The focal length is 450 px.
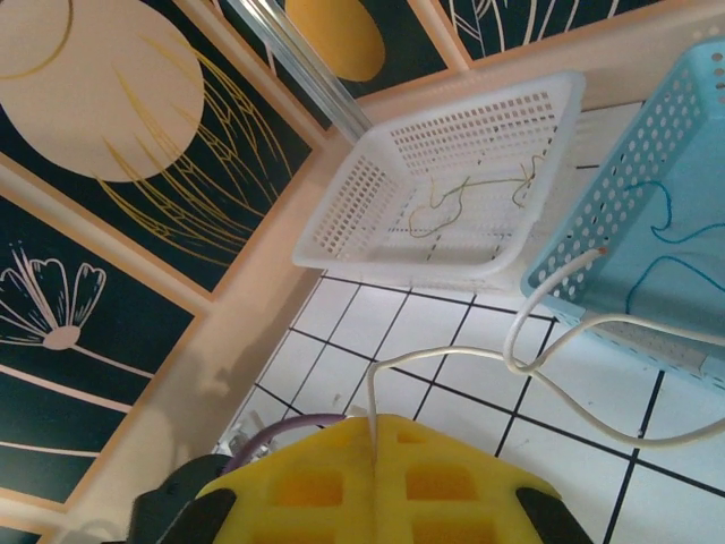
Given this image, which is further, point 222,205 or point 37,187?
point 222,205

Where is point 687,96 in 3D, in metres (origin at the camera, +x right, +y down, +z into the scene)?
(0.310, -0.172, 0.423)

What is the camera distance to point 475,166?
0.64 meters

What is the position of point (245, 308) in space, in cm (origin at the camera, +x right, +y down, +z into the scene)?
(-19.6, 5.4, 75.0)

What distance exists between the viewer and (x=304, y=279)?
31.00 inches

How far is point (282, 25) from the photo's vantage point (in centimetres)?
70.4

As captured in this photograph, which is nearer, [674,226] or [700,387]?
[700,387]

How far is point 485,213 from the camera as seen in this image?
570 mm

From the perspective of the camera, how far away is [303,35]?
0.72m

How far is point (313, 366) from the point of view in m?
0.62

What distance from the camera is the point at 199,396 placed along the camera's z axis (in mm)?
716

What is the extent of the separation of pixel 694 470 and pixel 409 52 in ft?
1.93

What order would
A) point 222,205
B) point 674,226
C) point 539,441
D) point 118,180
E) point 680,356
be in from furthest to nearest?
point 222,205, point 118,180, point 674,226, point 539,441, point 680,356

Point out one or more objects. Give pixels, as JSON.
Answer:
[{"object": "blue cable", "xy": [671, 241]}, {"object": "yellowish cable", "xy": [452, 198]}, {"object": "white cable", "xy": [531, 364]}]

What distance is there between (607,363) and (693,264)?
111mm

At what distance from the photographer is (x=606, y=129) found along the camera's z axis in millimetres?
526

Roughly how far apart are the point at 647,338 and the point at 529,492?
281 mm

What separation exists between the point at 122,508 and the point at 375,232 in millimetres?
562
